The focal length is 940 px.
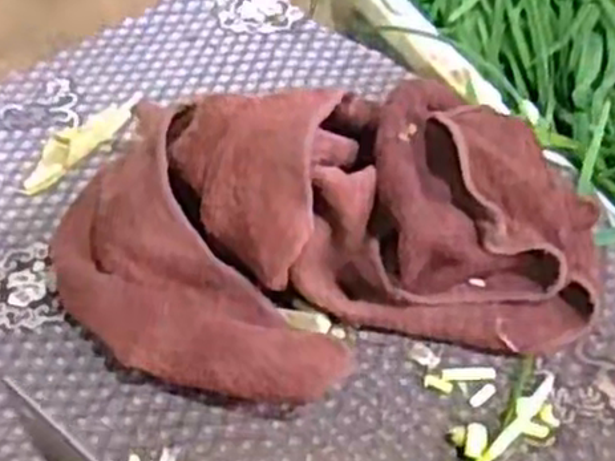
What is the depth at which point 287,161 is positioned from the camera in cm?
41.9

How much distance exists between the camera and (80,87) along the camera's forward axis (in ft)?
1.958

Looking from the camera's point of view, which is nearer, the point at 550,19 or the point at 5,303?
the point at 5,303

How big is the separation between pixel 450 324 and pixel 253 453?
0.113m

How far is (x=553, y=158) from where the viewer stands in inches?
21.94

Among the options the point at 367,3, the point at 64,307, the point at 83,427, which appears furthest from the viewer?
the point at 367,3

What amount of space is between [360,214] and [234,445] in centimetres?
12.3

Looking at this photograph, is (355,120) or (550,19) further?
(550,19)

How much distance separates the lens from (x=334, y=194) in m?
0.439

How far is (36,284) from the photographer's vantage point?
0.487 meters

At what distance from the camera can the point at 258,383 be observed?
412 millimetres

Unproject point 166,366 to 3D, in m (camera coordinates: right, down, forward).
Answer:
(-0.064, 0.062, 0.425)

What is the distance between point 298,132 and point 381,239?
0.070m

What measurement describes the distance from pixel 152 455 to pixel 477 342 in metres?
0.160

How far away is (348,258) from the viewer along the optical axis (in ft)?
1.497

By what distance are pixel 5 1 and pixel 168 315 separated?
99.9 cm

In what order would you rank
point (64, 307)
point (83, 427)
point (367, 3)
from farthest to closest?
1. point (367, 3)
2. point (64, 307)
3. point (83, 427)

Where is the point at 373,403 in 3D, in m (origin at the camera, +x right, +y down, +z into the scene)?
(0.031, 0.080, 0.437)

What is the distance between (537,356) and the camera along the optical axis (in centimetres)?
44.8

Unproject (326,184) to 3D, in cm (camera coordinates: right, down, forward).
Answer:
(0.8, -2.2, 43.8)

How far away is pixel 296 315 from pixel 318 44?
22.5 cm

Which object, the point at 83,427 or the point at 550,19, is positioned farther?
the point at 550,19

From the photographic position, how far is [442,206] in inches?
17.78
